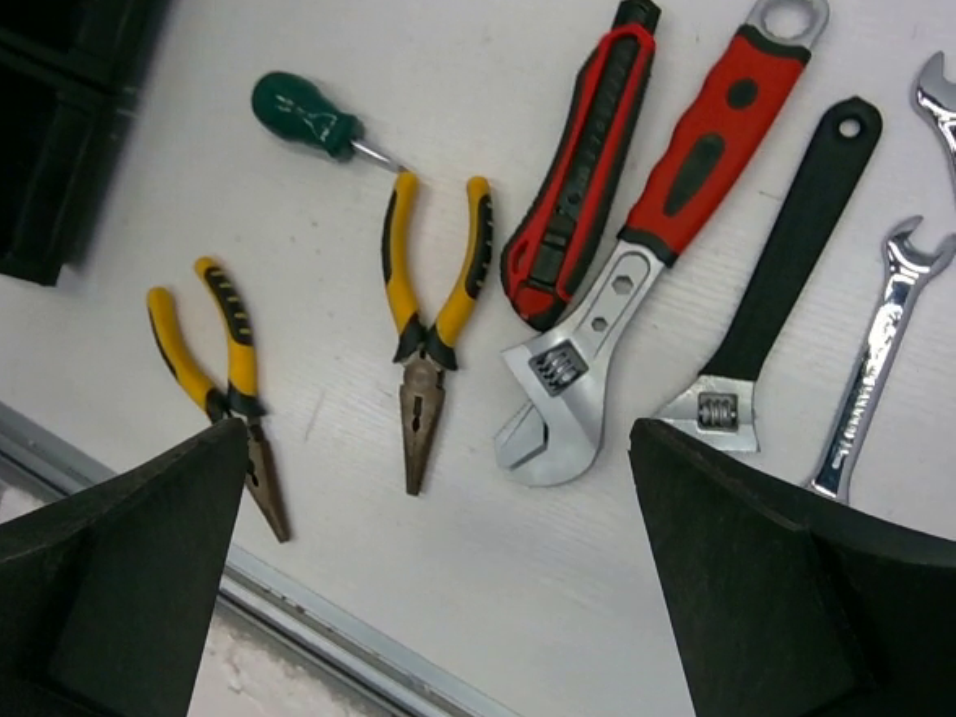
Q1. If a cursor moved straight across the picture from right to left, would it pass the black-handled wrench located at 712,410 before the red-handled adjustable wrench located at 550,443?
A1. yes

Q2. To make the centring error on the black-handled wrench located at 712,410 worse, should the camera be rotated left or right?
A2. left

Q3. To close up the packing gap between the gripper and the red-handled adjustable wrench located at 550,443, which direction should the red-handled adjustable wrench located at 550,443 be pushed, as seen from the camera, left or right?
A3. left

